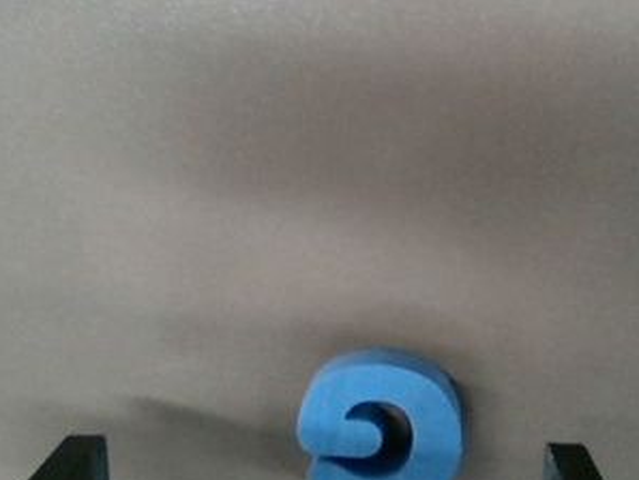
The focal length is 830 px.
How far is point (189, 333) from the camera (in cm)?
16.5
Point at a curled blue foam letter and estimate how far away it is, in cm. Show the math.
Pixel: (378, 425)
Edges: (299, 432), (462, 432)
Size in the image = 462 - 299 = 163 px
Actual size ≈ 3.2 cm
Depth = focal length · actual size / size in the image = 830 · 3.2 / 163 = 16.3 cm
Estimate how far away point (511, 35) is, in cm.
15.3
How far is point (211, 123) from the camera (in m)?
0.158
